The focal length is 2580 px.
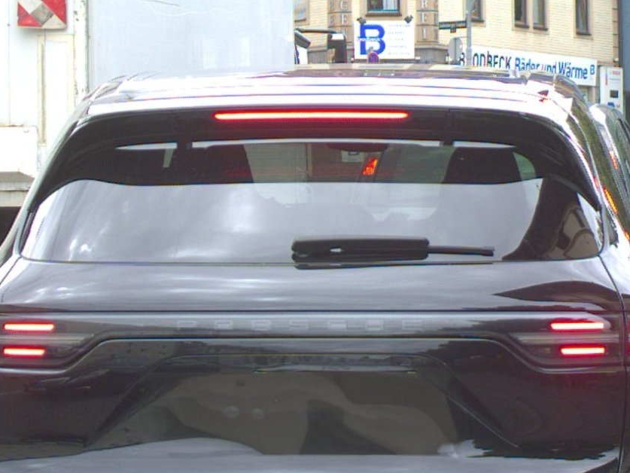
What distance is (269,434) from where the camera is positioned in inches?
219

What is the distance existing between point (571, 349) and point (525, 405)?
18cm

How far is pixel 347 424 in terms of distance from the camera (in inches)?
218

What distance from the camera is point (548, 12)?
73451mm

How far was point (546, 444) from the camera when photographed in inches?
219

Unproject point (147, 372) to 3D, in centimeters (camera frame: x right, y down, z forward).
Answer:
(-37, 29, 567)

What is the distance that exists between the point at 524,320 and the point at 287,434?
562 millimetres

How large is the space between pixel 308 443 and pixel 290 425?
63 millimetres

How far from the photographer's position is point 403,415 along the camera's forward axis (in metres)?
5.53

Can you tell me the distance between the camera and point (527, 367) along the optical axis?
5546 mm

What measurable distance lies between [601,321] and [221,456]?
2.87ft

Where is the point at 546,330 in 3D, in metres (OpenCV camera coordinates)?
(0.50, 0.20, 5.58)

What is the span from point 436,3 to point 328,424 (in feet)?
209

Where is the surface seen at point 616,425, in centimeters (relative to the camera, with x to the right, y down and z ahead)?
(64, 40, 546)

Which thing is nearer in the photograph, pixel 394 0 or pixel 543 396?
pixel 543 396

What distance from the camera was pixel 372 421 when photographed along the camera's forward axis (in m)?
5.61

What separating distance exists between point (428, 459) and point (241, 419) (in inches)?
16.4

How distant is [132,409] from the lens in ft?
18.8

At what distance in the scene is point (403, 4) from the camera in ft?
243
